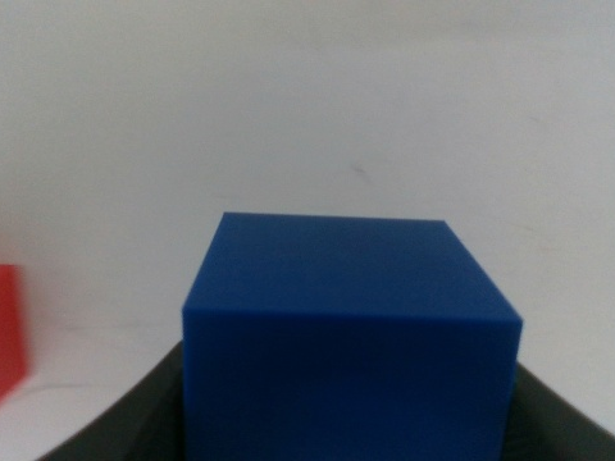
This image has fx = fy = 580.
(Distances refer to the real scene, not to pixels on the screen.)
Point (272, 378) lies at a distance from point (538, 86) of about 196 mm.
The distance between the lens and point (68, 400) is 261 mm.
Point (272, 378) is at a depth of 94 mm.
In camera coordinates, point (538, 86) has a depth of 241 mm.
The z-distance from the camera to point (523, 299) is 256 mm.
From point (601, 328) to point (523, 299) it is 37 mm.
